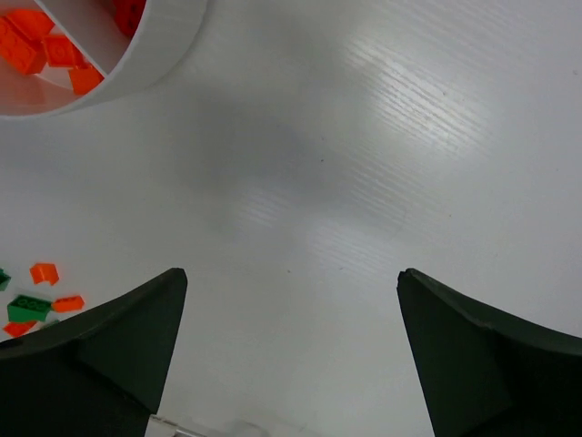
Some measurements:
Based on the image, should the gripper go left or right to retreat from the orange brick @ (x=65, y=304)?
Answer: right
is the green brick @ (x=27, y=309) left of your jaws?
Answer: yes
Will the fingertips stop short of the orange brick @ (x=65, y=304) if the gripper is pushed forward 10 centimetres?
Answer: no
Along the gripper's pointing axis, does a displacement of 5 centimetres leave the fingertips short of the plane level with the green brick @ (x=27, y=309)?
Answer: yes
